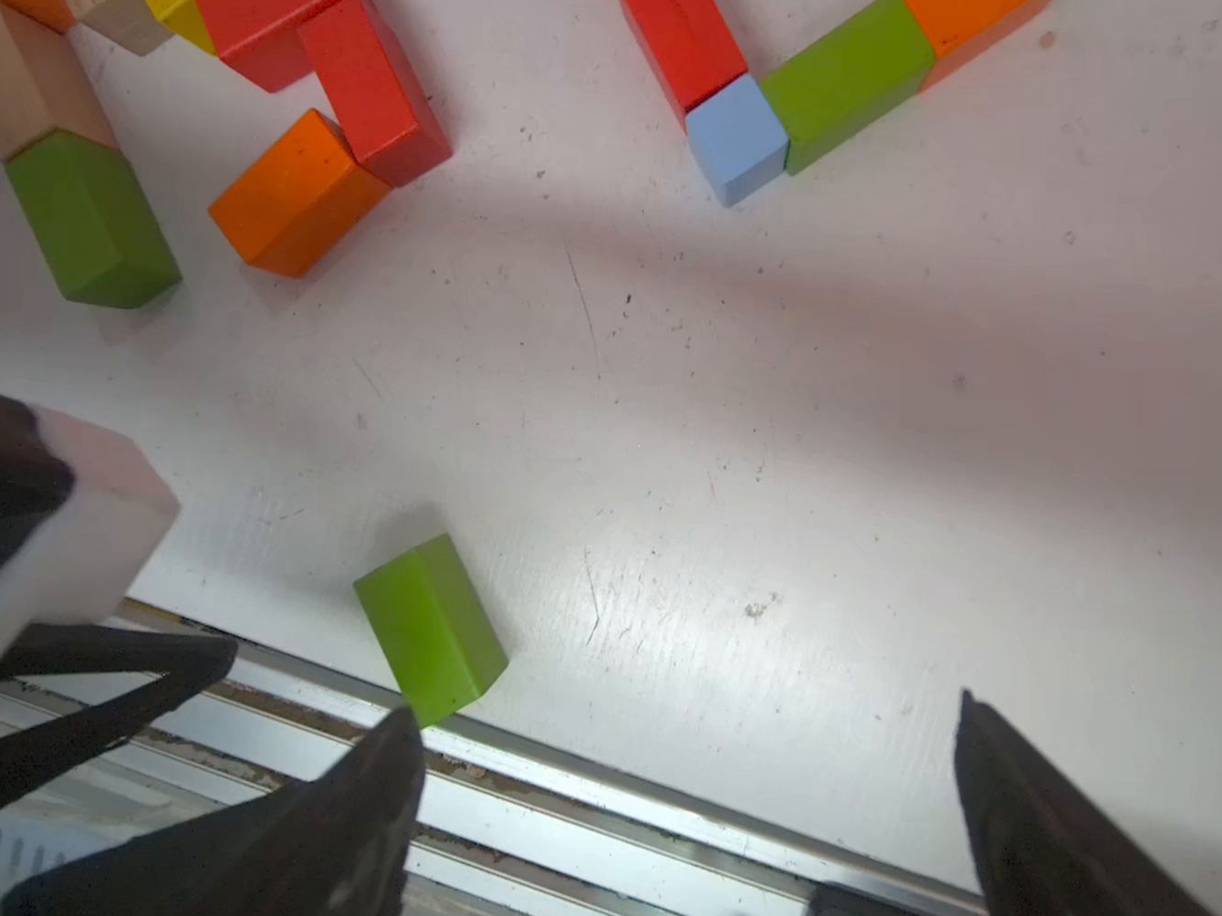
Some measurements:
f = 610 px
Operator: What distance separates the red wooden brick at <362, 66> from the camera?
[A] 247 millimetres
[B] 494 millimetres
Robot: [A]
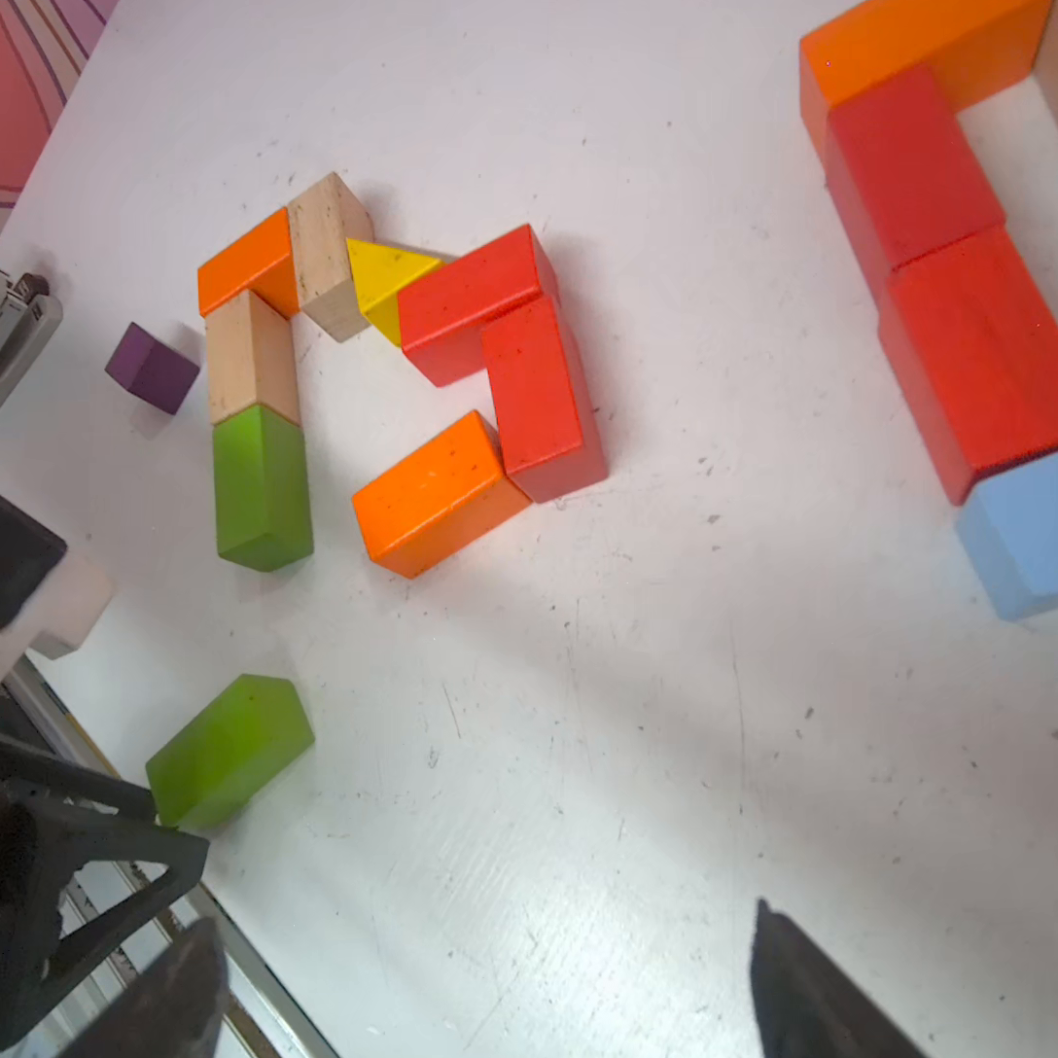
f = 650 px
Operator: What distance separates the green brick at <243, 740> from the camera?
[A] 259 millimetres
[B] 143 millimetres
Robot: [A]
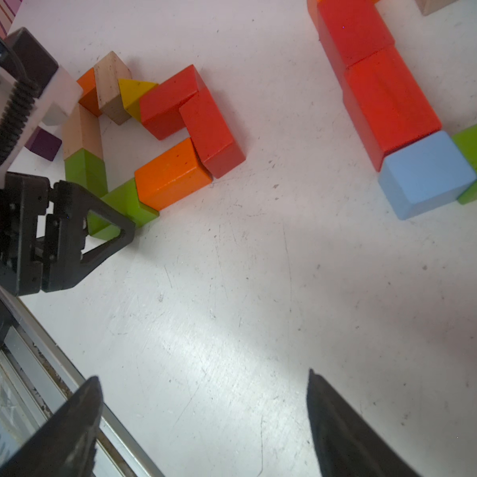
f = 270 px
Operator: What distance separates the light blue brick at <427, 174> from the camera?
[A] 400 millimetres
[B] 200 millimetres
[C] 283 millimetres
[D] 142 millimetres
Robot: [D]
